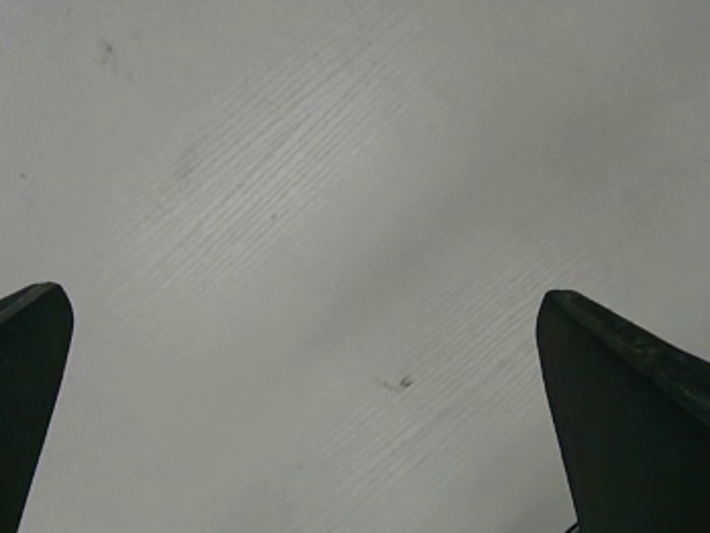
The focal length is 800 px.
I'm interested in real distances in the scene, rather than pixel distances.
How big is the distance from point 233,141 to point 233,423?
0.18 metres

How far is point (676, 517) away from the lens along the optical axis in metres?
0.10

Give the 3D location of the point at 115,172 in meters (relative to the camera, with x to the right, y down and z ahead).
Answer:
(-0.149, -0.059, 0.490)

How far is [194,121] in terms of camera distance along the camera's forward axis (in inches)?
19.17

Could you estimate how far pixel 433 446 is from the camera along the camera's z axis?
507 mm

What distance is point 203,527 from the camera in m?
0.51

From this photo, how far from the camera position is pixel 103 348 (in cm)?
50.2

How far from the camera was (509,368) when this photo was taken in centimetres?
50.2

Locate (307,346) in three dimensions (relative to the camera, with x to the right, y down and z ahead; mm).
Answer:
(-30, 49, 501)

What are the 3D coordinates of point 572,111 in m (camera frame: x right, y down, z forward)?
(0.132, -0.095, 0.485)

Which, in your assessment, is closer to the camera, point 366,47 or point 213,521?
point 366,47

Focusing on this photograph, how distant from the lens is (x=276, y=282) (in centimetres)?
49.7

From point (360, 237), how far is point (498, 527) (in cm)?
20.2

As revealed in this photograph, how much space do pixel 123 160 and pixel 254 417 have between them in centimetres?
18.0

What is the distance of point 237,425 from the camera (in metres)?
0.51

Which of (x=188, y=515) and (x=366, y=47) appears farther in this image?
(x=188, y=515)

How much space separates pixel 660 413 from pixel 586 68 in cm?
42.1

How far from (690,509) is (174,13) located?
45.4 cm

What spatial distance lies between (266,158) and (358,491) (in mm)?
216

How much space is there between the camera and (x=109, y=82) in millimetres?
485
